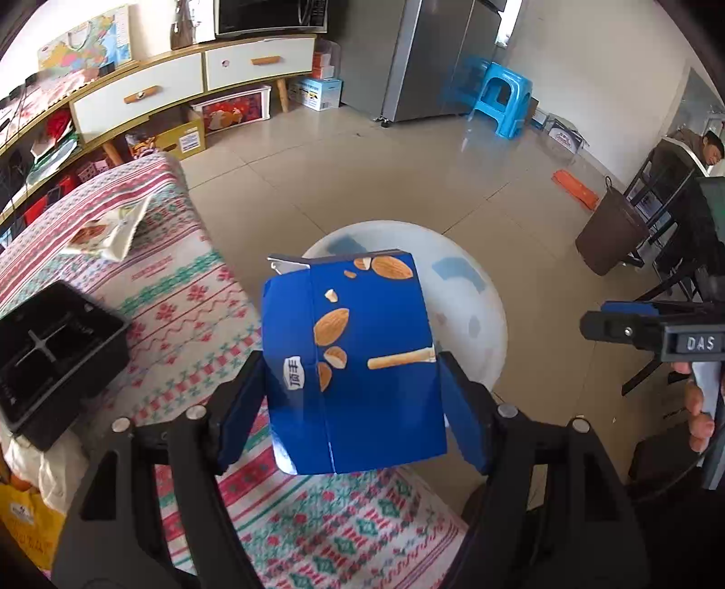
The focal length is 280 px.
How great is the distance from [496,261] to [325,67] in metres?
1.11

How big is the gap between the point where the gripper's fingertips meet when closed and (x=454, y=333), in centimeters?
18.8

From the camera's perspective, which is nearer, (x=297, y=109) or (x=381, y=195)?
(x=381, y=195)

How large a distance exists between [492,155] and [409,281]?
54.98 inches

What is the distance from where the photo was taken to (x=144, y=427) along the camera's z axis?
0.208 feet

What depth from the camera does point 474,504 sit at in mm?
341

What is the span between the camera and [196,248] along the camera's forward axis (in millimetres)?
206

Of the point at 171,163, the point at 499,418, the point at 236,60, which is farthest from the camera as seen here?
the point at 236,60

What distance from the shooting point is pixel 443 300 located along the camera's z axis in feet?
0.96

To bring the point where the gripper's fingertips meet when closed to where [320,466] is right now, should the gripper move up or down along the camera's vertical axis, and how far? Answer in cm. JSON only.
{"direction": "down", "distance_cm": 3.6}

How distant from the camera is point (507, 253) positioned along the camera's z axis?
2.399 ft

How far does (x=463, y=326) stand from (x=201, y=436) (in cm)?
25.8

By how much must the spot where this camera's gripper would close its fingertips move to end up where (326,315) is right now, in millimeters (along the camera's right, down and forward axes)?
(-9, -23, -21)

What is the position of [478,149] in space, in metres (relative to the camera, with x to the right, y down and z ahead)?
(0.632, -0.668, 1.150)

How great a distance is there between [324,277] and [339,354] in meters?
0.03

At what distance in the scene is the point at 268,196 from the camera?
71.7cm

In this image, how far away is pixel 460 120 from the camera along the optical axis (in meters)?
1.38

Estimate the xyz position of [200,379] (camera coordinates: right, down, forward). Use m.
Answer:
(-0.093, 0.058, 0.147)

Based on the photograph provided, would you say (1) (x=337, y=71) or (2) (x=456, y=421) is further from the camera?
(1) (x=337, y=71)

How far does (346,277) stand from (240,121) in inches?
46.08

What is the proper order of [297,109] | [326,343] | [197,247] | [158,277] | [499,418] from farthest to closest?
[297,109], [197,247], [158,277], [326,343], [499,418]

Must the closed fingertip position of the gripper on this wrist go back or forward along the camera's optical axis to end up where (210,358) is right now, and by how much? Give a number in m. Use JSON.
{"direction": "forward", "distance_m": 0.026}

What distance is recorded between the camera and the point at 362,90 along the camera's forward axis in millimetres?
1037

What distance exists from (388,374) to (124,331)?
0.496 feet

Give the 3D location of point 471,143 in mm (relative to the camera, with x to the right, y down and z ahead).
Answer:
(613, -714, 1179)

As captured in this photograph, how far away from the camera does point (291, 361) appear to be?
0.10m

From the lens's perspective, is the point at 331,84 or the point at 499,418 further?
the point at 331,84
